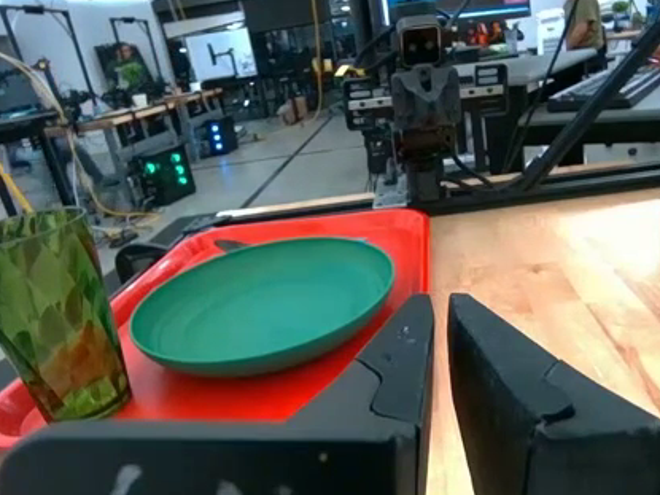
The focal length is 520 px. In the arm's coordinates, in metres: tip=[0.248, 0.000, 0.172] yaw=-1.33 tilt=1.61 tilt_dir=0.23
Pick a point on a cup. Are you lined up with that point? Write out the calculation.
Cup: pixel (23, 261)
Going straight down, the gripper lands: below the image
Gap right in the image: about -0.262 m
Gap up in the image: about 0.221 m
Image right, in the arm's axes = (cos(yaw), sin(yaw)) = (cos(-1.33), sin(-1.33)) = (0.238, -0.971)
Image up, in the arm's axes = (-sin(yaw), cos(yaw)) = (0.971, 0.238)
Move = gap right * image right + gap up * image up = -0.262 * (0.238, -0.971) + 0.221 * (0.971, 0.238) = (0.152, 0.307) m
New position = tip + move = (0.248, 0.000) + (0.152, 0.307) = (0.400, 0.307) m
Distance to move = sqrt(0.152^2 + 0.307^2) = 0.343 m
Lined up (within 0.02 m)? 0.343 >= 0.02, so no
